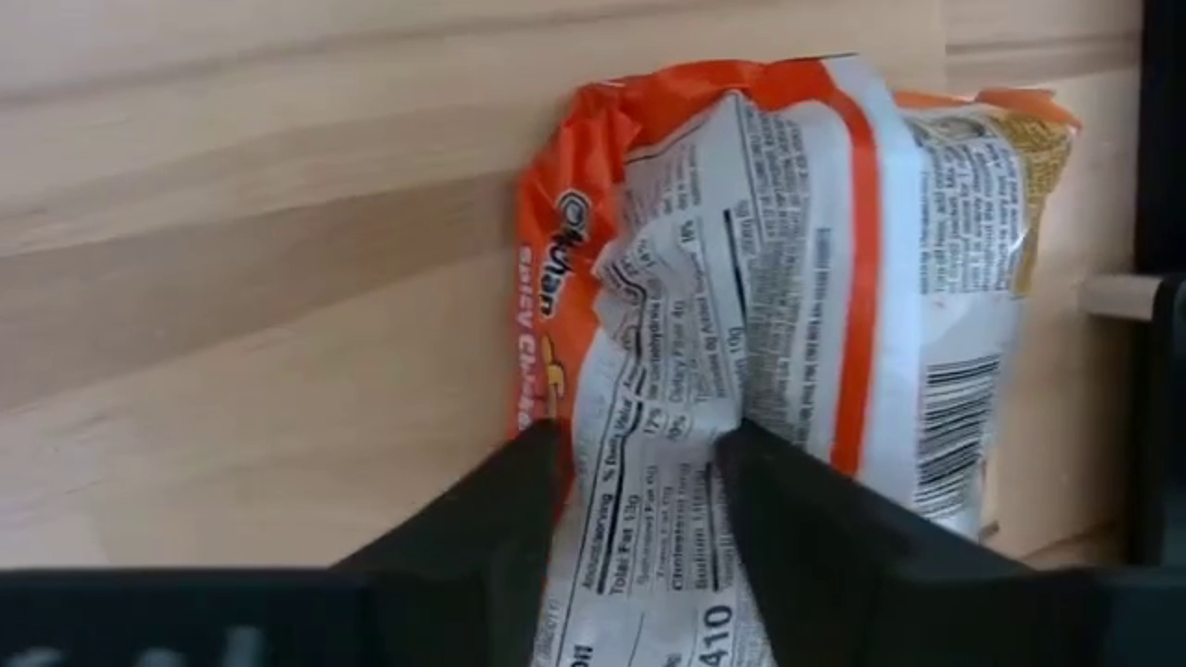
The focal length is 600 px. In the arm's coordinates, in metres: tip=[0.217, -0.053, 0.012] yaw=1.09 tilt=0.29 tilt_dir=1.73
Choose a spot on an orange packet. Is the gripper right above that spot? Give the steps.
Orange packet: at (779, 317)
Going straight down, the gripper lands at: (647, 438)
Offset right in the picture ≈ 0.015 m
Offset up in the picture ≈ 0.025 m
Picture right, in the arm's axes = (cos(yaw), sin(yaw)) = (cos(1.09), sin(1.09)) = (0.462, 0.887)
Picture up, in the arm's axes = (-sin(yaw), cos(yaw)) = (-0.887, 0.462)
Move = offset right × picture right + offset up × picture up = 0.015 × (0.462, 0.887) + 0.025 × (-0.887, 0.462) = (-0.015, 0.025) m
Goal = tip + move = (0.217, -0.053) + (-0.015, 0.025) = (0.202, -0.028) m
Length of the move = √((-0.015)² + 0.025²) = 0.029 m
Lined up (within 0.02 m)? 0.029 ≥ 0.02, so no
